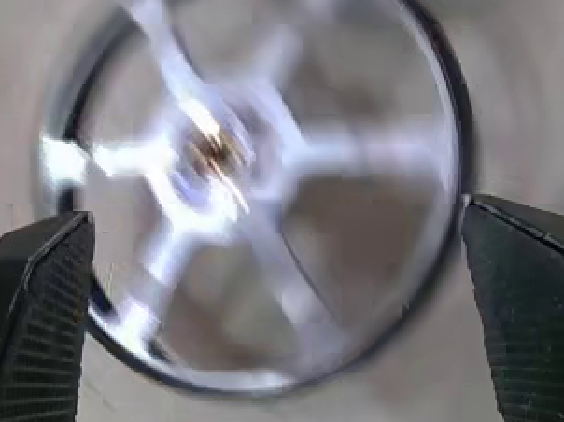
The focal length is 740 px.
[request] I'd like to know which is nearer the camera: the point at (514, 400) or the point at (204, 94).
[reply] point at (514, 400)
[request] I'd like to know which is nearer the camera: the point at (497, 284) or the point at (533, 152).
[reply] point at (497, 284)
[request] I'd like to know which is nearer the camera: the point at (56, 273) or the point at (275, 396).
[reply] point at (56, 273)
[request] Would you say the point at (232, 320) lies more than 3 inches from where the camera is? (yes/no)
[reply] yes
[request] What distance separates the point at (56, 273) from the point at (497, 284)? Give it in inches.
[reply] 2.1
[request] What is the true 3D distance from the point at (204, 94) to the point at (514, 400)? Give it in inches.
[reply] 2.9
